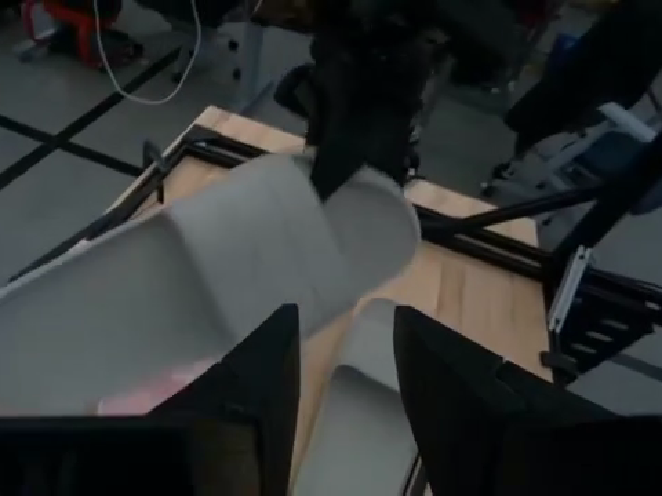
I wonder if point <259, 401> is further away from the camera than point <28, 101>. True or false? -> false
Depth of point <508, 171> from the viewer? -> 255 centimetres
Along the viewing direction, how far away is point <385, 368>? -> 41 centimetres
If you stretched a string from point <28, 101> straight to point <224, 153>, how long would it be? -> 202 centimetres
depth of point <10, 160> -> 191 centimetres
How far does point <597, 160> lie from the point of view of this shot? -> 208 centimetres
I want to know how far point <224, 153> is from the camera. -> 87 centimetres
